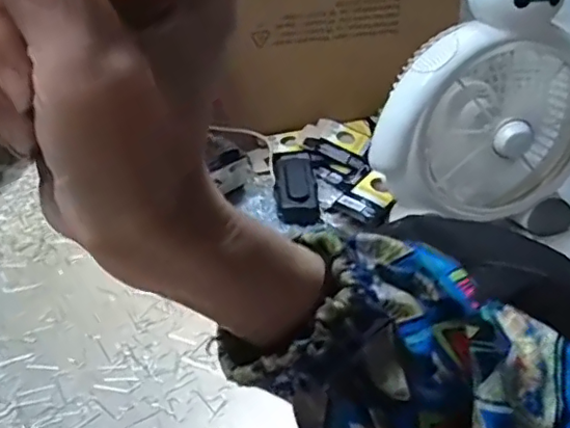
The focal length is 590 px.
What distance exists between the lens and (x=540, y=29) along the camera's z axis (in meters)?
0.57

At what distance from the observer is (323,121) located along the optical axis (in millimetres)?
817

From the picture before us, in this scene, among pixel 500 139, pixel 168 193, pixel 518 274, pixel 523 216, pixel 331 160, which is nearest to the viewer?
pixel 168 193

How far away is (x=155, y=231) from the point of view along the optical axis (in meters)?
0.17

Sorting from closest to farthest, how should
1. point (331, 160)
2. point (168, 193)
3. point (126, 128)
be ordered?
point (126, 128), point (168, 193), point (331, 160)

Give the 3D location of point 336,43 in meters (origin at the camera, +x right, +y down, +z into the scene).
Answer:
(0.068, -0.226, 0.773)

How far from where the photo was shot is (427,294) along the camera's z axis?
0.23 metres

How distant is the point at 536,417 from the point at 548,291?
0.27 m

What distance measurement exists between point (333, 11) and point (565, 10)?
0.92 metres

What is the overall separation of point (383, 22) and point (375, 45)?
0.03 m

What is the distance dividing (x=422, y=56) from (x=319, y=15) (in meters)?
0.19

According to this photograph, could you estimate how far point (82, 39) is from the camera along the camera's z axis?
12.4cm

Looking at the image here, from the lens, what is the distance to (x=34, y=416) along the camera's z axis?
18.96 inches

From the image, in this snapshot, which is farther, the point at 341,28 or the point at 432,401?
the point at 341,28

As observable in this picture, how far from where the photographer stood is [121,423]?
480mm

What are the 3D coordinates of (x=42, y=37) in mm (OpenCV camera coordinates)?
(-52, -38, 124)

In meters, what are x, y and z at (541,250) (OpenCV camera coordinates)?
(0.231, 0.033, 0.536)

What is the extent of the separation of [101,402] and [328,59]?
51.4 cm

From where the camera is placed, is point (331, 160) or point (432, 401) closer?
point (432, 401)

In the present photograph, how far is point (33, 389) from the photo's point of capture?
0.50m

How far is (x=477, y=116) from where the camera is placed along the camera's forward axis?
2.083ft

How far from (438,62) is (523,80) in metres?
0.14

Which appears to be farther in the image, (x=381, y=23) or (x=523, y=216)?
(x=381, y=23)
